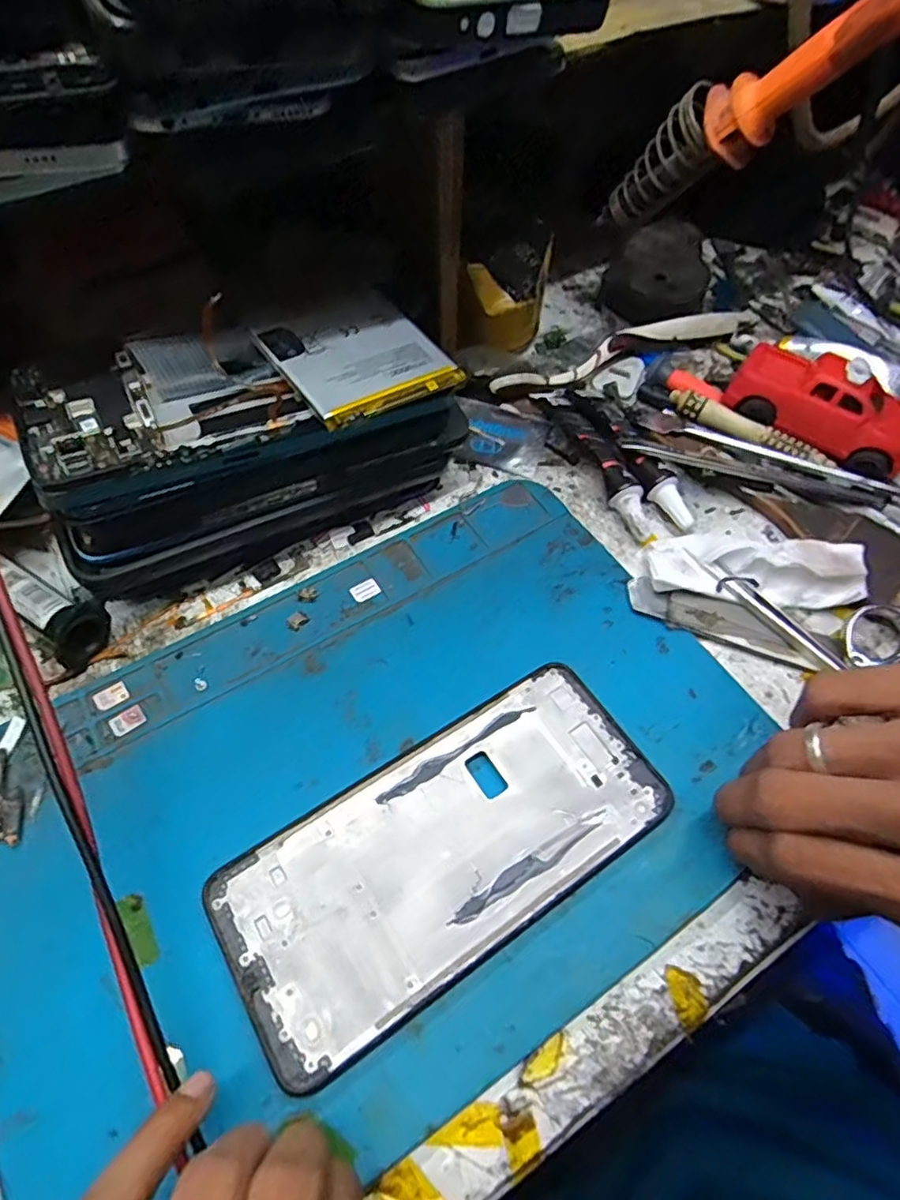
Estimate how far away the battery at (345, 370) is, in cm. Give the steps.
Edges: (251, 321), (464, 378)
Physical size: about 9.0 cm
Size in the image = sqrt((464 - 251)^2 + (378 - 321)^2) = 220 px
Focal length: about 630 px
Depth = focal length * physical size / size in the image = 630 * 9.0 / 220 = 25.8 cm
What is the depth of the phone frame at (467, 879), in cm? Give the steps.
Edges: (242, 1000), (609, 715)
Physical size: about 16.7 cm
Size in the image = sqrt((609 - 242)^2 + (1000 - 715)^2) = 465 px
Depth = focal length * physical size / size in the image = 630 * 16.7 / 465 = 22.6 cm
